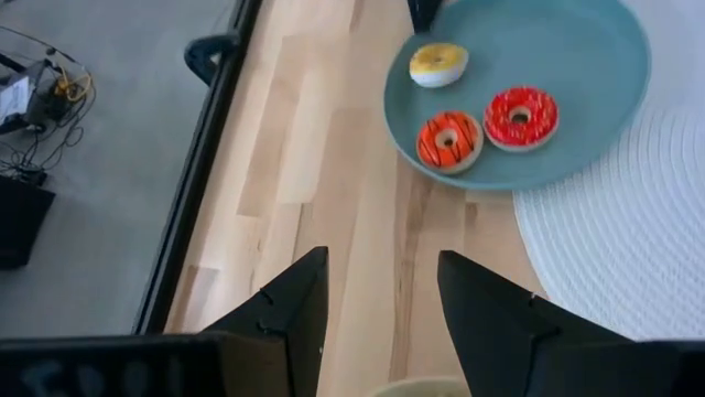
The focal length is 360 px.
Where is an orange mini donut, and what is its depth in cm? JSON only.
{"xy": [452, 137], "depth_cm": 26.9}
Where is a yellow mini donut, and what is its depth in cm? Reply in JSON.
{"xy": [438, 60], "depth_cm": 29.2}
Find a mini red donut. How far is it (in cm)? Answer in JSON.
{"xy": [522, 109], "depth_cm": 25.9}
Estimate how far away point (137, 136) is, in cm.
196.5
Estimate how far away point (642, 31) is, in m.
0.244
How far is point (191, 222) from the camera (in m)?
0.368
